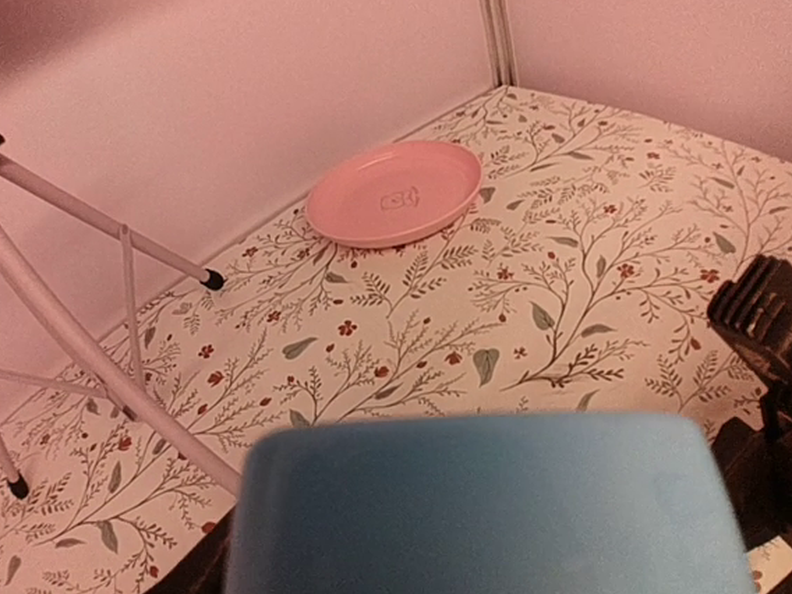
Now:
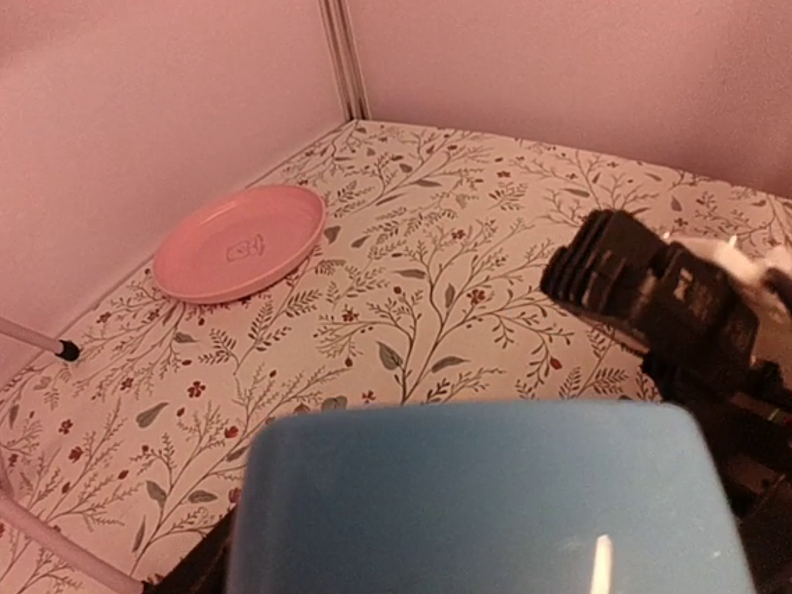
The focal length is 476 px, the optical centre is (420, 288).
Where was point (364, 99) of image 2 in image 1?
[514, 66]
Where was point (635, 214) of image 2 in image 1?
[775, 211]
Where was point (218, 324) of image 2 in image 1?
[371, 268]
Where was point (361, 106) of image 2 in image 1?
[510, 72]
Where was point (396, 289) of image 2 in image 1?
[550, 254]
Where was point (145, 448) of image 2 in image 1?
[291, 379]
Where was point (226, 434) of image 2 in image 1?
[376, 373]
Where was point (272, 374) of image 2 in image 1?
[426, 321]
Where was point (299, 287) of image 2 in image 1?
[454, 242]
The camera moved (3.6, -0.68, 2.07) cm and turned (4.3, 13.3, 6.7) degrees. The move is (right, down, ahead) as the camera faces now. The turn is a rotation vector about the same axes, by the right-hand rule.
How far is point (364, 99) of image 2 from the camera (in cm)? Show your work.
Same point in image 1: (514, 66)
Lens distortion: too large to triangulate
Depth ≈ 77.2 cm
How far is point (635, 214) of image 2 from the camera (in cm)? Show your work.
Same point in image 1: (775, 211)
Lens distortion: too large to triangulate
Depth ≈ 44.8 cm
